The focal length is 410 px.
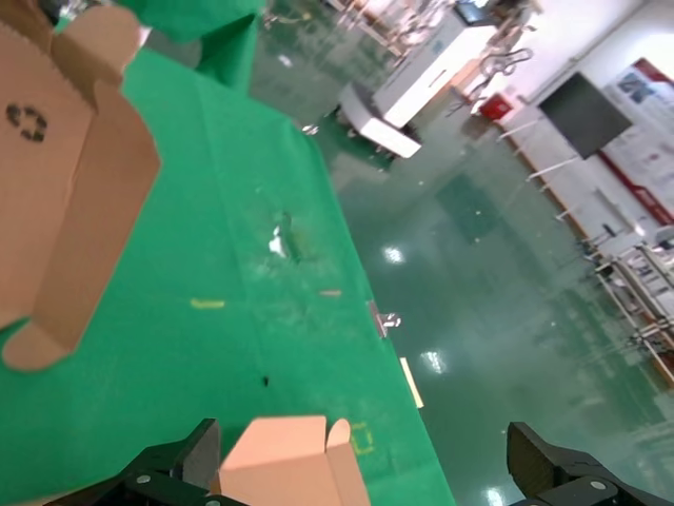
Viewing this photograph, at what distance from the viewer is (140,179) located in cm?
26.7

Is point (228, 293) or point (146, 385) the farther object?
point (228, 293)

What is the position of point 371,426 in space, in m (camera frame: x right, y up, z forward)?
(0.046, -0.248, 0.599)

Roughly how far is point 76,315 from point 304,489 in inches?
12.30

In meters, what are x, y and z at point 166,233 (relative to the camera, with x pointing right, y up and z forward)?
(-0.236, 0.030, 0.563)

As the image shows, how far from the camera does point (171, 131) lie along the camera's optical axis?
0.69 metres

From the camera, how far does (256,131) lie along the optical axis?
34.39 inches

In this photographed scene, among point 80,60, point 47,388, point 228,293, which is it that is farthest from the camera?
point 228,293

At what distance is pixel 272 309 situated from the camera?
608 mm

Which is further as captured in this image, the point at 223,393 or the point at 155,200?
the point at 155,200

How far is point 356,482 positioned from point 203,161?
1.793ft

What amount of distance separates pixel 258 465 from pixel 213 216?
0.36 metres

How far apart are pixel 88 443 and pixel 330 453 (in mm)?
278

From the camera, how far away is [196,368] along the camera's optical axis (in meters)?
0.48

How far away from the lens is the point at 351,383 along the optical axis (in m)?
0.62

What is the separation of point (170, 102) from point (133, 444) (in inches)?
22.92

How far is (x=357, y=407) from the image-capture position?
60.1 centimetres

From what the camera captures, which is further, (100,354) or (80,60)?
(100,354)

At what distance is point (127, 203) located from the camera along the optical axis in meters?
0.28

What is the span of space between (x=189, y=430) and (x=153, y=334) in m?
0.11

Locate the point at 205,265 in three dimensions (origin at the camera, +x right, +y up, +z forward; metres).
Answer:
(-0.186, -0.013, 0.576)

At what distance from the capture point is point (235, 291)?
1.910ft

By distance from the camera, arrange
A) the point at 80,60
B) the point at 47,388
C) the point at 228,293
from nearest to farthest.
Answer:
the point at 80,60
the point at 47,388
the point at 228,293
